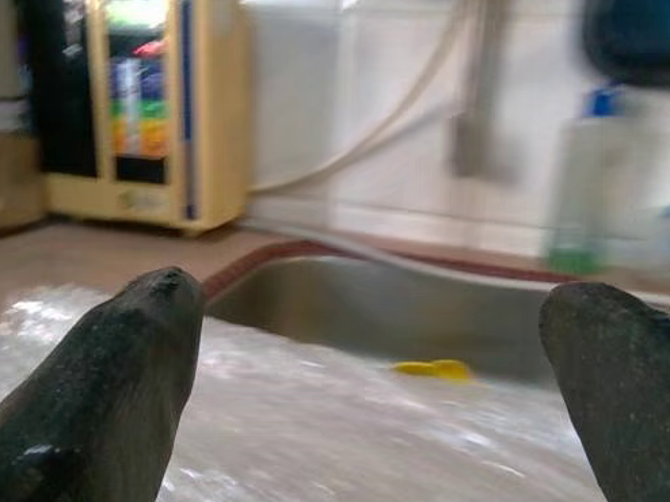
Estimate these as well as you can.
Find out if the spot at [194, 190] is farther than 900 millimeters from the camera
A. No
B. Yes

A

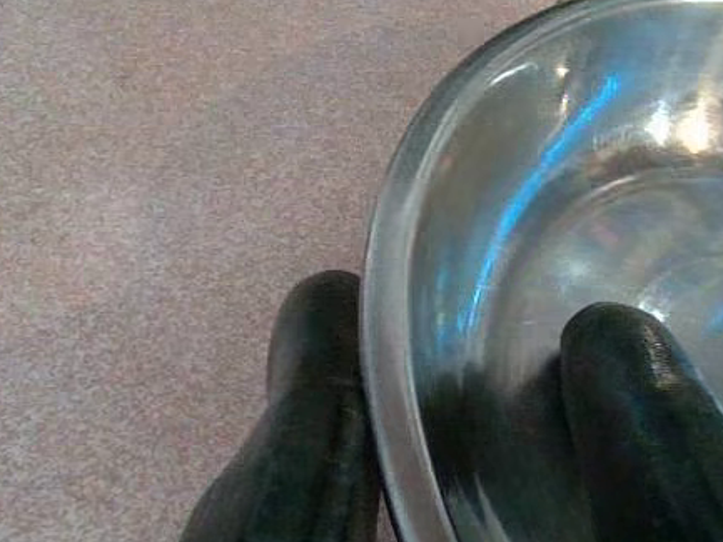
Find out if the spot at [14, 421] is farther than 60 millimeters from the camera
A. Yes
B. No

A

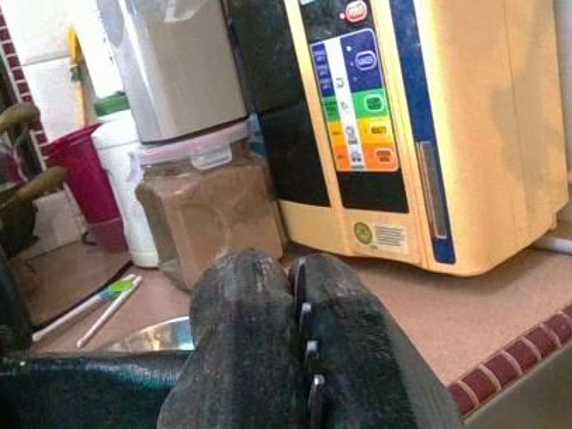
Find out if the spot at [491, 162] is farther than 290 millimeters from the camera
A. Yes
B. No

A

